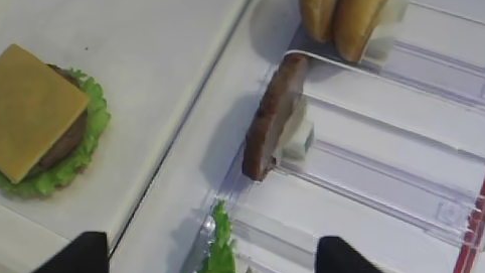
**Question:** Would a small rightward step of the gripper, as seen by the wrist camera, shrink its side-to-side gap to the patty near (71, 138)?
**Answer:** no

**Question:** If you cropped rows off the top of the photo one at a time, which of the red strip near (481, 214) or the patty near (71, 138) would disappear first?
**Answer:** the patty

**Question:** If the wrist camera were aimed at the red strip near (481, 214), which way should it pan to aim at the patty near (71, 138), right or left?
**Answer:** left

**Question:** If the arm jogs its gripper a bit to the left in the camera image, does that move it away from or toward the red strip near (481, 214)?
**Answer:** away from

